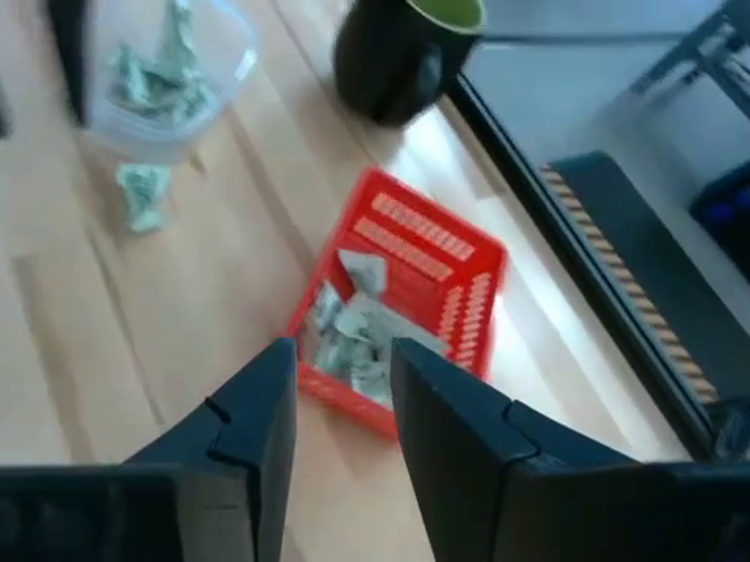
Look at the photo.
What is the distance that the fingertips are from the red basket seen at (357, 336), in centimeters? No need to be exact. 20 cm.
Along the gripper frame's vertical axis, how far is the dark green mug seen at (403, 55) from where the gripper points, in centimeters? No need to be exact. Up: 8 cm.
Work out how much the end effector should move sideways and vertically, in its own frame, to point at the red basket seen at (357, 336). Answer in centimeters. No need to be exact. Right: 2 cm, then down: 9 cm.
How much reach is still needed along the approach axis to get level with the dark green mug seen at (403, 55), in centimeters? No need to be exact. 31 cm.
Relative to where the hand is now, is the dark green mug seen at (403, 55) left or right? Right.
